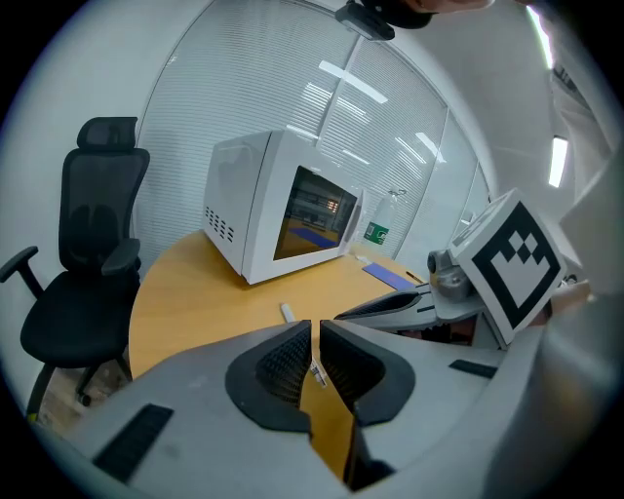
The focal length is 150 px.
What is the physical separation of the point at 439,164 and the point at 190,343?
6.298 ft

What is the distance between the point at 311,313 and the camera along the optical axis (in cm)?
24.3

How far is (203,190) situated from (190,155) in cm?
21.4

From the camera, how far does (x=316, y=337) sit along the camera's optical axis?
20.0 cm

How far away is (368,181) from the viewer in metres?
0.961

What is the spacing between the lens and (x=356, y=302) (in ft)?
1.020

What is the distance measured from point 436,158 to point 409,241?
87.6 centimetres

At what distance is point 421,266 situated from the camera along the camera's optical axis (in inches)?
64.93

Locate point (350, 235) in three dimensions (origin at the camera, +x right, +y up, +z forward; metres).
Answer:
(0.114, 0.044, 0.459)

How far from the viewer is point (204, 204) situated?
13.21 inches

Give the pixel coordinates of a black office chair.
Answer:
(82, 252)

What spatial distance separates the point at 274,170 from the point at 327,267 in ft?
1.041

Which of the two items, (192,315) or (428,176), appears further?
(428,176)

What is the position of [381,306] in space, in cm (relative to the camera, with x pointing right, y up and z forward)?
(7.3, -6.2, 14.6)

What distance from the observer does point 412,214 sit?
122.6cm

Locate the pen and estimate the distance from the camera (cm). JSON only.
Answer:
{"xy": [288, 312], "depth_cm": 22.3}

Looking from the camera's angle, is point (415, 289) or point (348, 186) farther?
point (348, 186)

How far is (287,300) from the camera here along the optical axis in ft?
0.832

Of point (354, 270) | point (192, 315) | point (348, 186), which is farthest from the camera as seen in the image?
point (354, 270)
